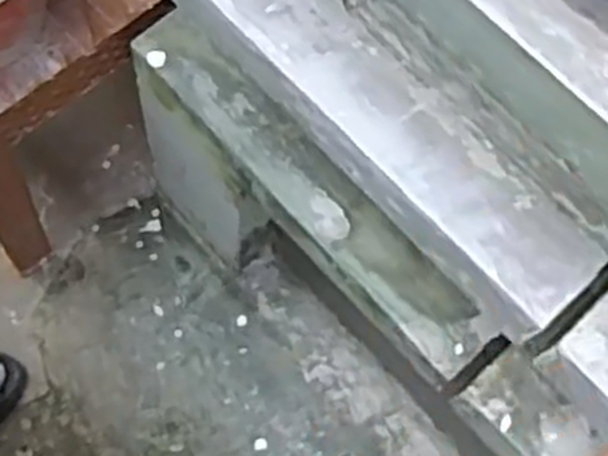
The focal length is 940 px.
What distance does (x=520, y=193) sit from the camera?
818 millimetres

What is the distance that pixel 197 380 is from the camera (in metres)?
1.55

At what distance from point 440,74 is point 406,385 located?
2.714 feet

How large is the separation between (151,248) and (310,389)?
0.35m

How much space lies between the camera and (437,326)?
1.07m

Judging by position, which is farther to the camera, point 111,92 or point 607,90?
point 111,92

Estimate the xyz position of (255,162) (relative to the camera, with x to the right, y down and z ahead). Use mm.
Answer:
(-57, -78, 1107)

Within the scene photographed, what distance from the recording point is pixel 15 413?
60.30 inches

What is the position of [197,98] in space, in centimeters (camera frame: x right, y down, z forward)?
(-12.9, -15.7, 112.5)

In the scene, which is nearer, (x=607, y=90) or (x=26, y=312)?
(x=607, y=90)

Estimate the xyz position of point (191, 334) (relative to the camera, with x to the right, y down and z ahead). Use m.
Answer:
(-0.185, 0.173, 1.563)

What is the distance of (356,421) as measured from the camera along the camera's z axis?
1538 millimetres

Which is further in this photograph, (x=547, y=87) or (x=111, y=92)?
(x=111, y=92)

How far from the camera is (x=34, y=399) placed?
1534 millimetres

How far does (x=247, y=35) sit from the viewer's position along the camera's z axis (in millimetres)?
834

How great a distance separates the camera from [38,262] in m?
1.62

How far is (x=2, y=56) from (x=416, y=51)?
2.134ft

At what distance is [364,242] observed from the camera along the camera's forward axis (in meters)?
1.09

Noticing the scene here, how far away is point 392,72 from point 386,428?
827mm

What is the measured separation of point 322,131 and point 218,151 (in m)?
0.32

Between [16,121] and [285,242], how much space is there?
0.52 meters
